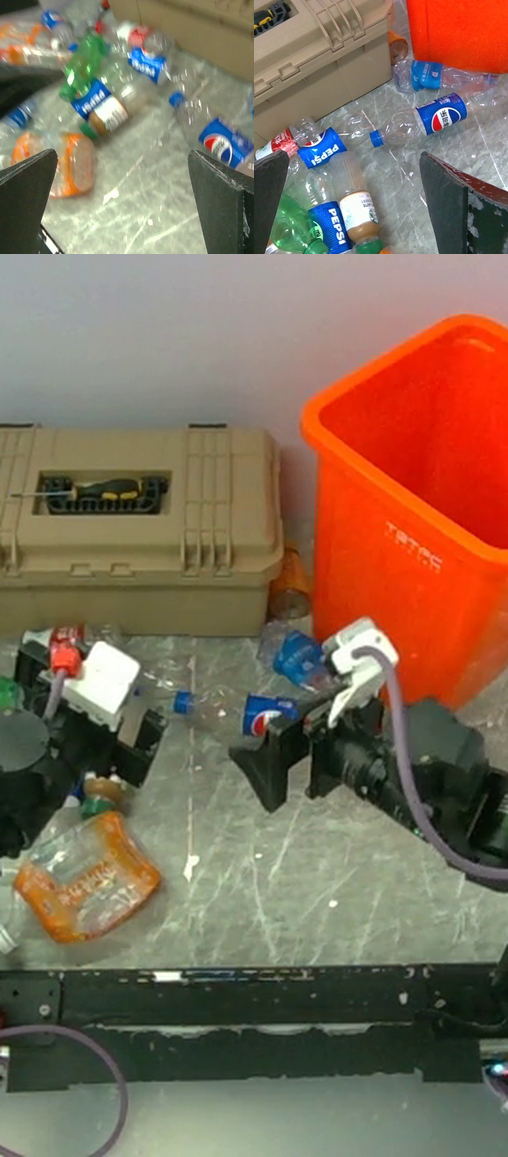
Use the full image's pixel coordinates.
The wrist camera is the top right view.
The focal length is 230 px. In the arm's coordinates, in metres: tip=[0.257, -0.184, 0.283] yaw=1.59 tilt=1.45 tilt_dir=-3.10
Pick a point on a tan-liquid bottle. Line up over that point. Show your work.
Tan-liquid bottle: pixel (358, 196)
Spot straight below the gripper: (392, 224)
Error right in the image ~ -0.047 m
Error up in the image ~ 0.035 m
Image right, in the arm's axes = (cos(yaw), sin(yaw)) = (cos(1.59), sin(1.59)) = (-0.019, 1.000)
Image up, in the arm's axes = (-sin(yaw), cos(yaw)) = (-1.000, -0.019)
Move = error right * image right + error up * image up = -0.047 * (-0.019, 1.000) + 0.035 * (-1.000, -0.019) = (-0.034, -0.048) m
Goal = tip + move = (0.257, -0.184) + (-0.034, -0.048) = (0.223, -0.232) m
Length of the move = sqrt((-0.034)**2 + (-0.048)**2) = 0.059 m
Already lined up (within 0.02 m)? 0.059 >= 0.02, so no
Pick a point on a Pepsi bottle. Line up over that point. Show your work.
Pepsi bottle: pixel (427, 119)
Spot straight below the gripper: (392, 224)
Error right in the image ~ 0.075 m
Error up in the image ~ 0.155 m
Image right, in the arm's axes = (cos(yaw), sin(yaw)) = (cos(1.59), sin(1.59)) = (-0.019, 1.000)
Image up, in the arm's axes = (-sin(yaw), cos(yaw)) = (-1.000, -0.019)
Move = error right * image right + error up * image up = 0.075 * (-0.019, 1.000) + 0.155 * (-1.000, -0.019) = (-0.156, 0.072) m
Goal = tip + move = (0.257, -0.184) + (-0.156, 0.072) = (0.101, -0.112) m
Length of the move = sqrt((-0.156)**2 + 0.072**2) = 0.172 m
Already lined up (within 0.02 m)? 0.172 >= 0.02, so no
